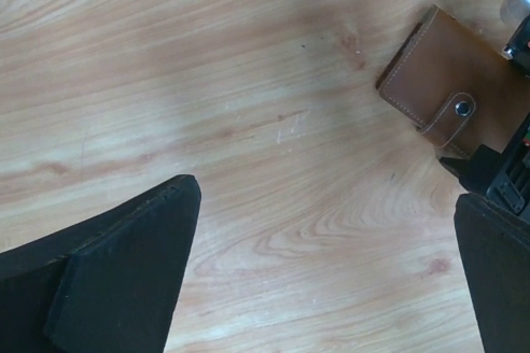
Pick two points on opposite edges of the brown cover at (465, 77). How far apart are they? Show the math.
Physical size ≈ 7.6 cm
Edges: (424, 136), (489, 46)
Size in the image = √((489 - 424)² + (136 - 46)²) = 111 px
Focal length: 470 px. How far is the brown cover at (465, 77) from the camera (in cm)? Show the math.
Depth = focal length · physical size / size in the image = 470 · 7.6 / 111 = 32.2 cm
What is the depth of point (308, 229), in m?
0.32
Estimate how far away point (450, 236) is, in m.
0.34
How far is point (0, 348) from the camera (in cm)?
6.4
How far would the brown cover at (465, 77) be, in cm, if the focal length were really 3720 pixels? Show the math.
Depth = focal length · physical size / size in the image = 3720 · 7.6 / 111 = 254.7 cm
